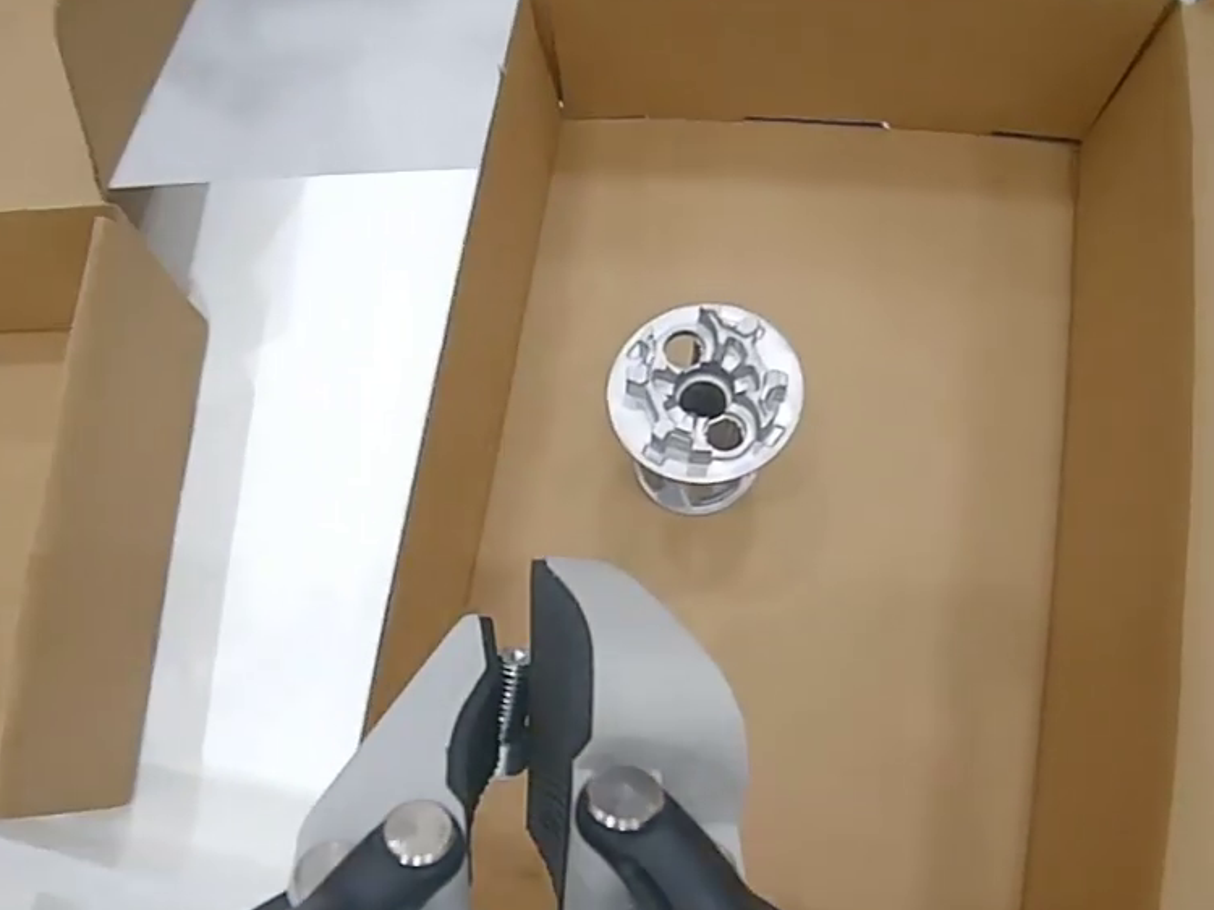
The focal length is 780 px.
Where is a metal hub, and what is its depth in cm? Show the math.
Pixel: (708, 387)
Endpoints: (636, 474), (768, 322)
Size in pixels = sqrt((768 - 636)^2 + (474 - 322)^2) = 201 px
Actual size: about 6.2 cm
Depth = focal length * actual size / size in pixels = 780 * 6.2 / 201 = 24.1 cm
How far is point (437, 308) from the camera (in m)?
0.329
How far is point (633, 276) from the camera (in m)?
0.320
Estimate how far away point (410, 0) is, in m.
1.108
